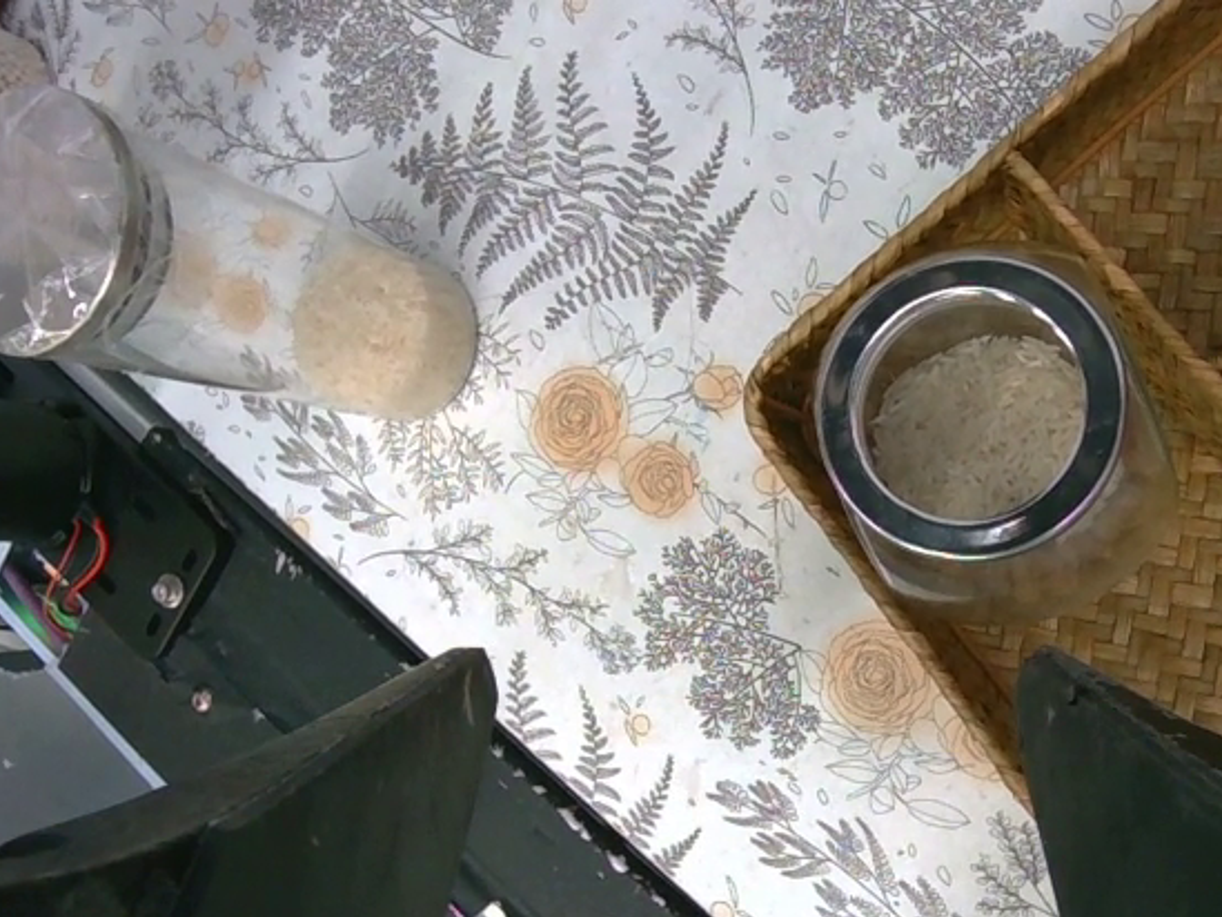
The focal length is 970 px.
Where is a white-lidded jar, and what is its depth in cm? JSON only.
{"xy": [125, 261], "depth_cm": 23.6}
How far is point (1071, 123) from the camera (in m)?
0.27
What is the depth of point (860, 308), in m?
0.23
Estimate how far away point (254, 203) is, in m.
0.28
